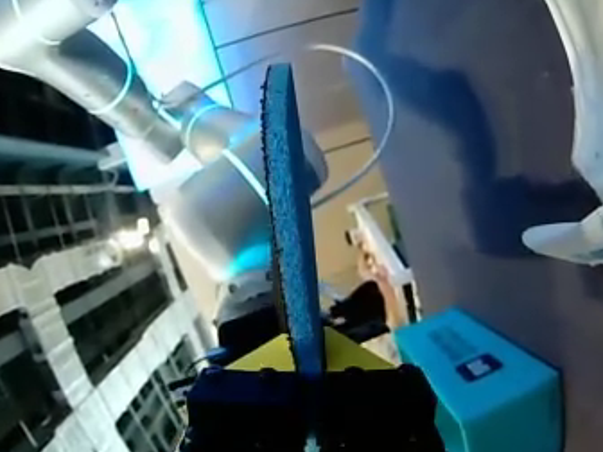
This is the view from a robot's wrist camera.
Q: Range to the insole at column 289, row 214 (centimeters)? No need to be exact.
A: about 9 centimeters
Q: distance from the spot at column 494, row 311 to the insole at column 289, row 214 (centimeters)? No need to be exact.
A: about 55 centimeters
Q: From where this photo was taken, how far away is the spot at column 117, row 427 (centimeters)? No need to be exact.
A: about 443 centimeters
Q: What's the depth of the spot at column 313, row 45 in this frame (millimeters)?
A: about 1992 millimeters
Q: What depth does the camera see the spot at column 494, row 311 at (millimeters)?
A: about 526 millimeters
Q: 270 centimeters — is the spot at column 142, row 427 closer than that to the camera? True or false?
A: false
